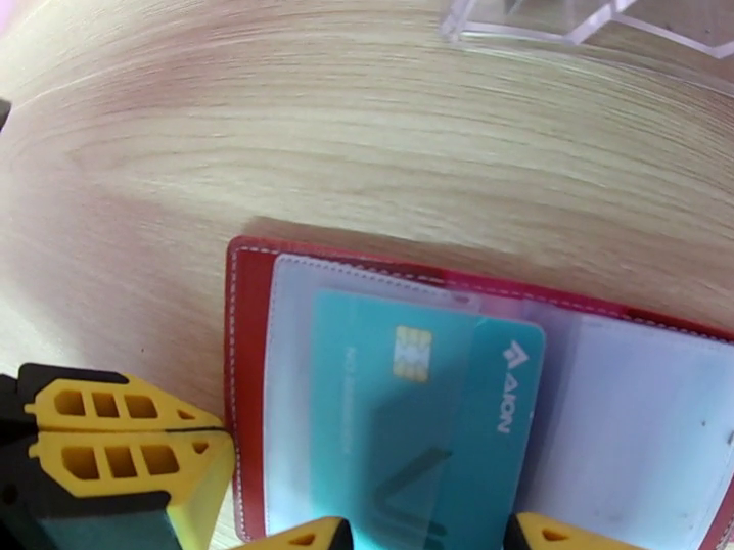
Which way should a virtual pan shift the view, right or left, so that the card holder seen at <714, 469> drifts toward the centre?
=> Right
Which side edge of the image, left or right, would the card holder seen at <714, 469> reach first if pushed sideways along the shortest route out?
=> Right
